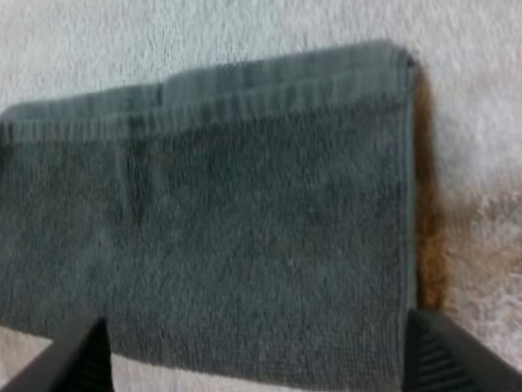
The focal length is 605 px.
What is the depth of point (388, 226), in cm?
24.1
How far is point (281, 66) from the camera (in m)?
0.28
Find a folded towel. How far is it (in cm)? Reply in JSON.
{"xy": [197, 213], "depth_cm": 29.6}
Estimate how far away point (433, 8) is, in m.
0.24
